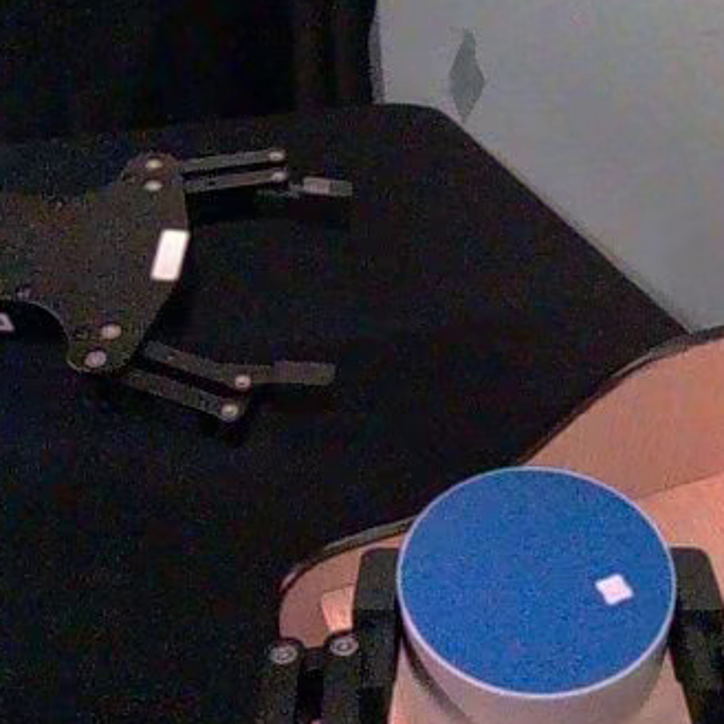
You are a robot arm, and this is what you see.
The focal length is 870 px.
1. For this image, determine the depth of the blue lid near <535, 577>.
~146 millimetres.
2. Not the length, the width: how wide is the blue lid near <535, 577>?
~46 millimetres.
